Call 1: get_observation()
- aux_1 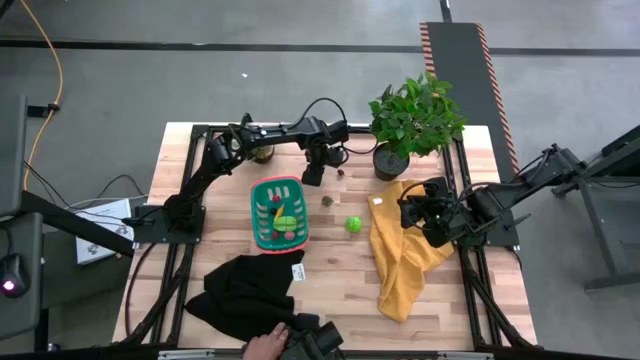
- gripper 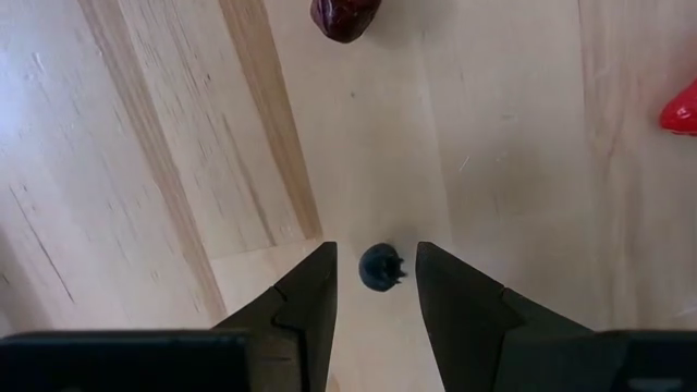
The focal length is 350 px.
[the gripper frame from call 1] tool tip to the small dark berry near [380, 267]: 8 mm
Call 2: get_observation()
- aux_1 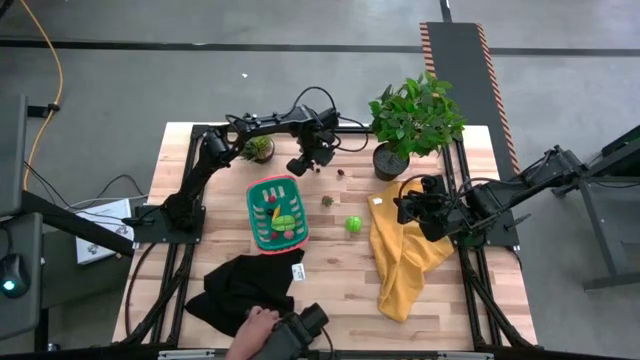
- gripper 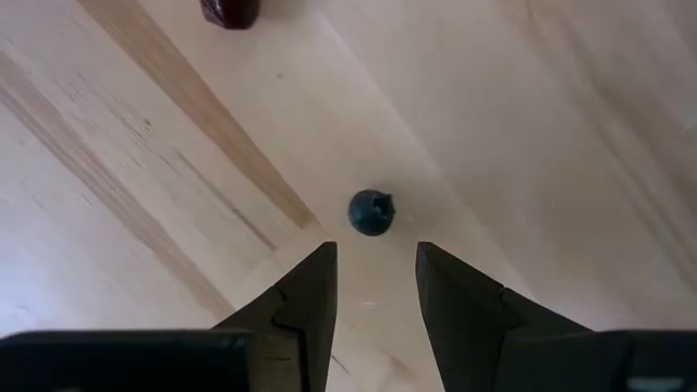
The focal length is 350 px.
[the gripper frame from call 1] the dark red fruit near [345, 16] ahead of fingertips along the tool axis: 6 mm
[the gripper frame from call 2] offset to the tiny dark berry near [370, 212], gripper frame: Left: 4 mm, up: 12 mm, forward: 10 mm
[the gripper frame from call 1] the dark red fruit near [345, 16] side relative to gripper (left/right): Left
